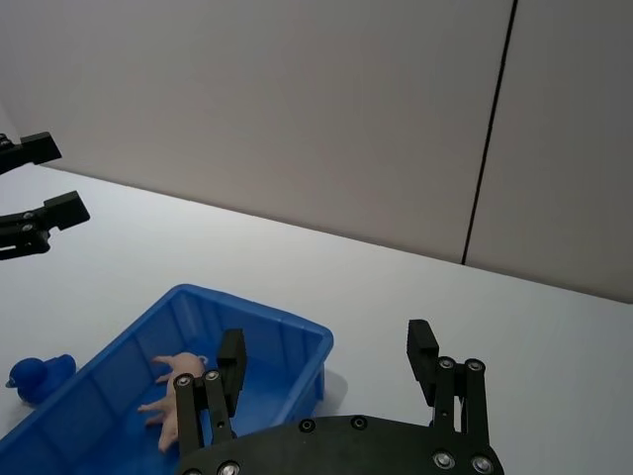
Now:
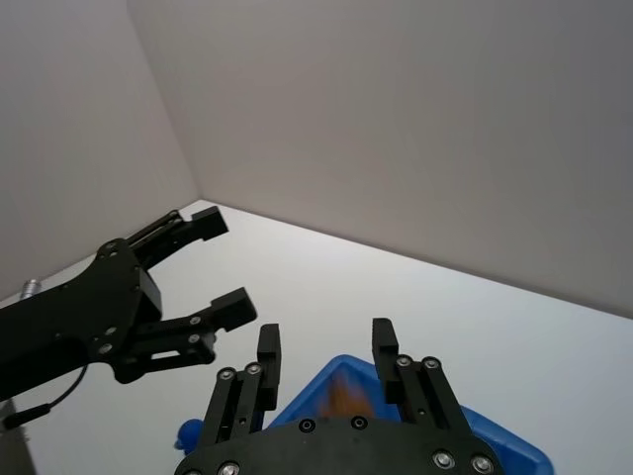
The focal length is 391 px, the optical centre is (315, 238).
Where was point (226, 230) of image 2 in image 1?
[59, 155]
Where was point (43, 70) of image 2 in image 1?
out of view
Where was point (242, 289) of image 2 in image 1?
[75, 193]
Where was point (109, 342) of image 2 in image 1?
out of view
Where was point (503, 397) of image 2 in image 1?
[316, 312]
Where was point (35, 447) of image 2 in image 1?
out of view
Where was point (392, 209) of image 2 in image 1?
[234, 171]
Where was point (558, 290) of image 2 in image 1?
[362, 234]
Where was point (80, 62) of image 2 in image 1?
out of view
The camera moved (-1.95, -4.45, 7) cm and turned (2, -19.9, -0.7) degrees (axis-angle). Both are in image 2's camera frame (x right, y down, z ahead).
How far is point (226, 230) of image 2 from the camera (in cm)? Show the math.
In image 1: (59, 155)
Lens distortion: small
Corrected for the turn = (59, 155) rotated by (-2, 19.9, 0.7) degrees = (224, 178)
Disparity in y = 178 - 230 = -52 px
Pixels from centre = 178 - 238 = -60 px
Depth = (focal length * move down - pixels from centre * move ahead) / disparity = (391 * (-4.45) - (-60) * 7) / (-52) = (-1739.95 - (-420)) / (-52) = -1319.95 / (-52) = 25.4 cm
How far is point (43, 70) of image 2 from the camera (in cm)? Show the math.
In image 1: out of view, so can't triangulate
Depth: about 67.1 cm
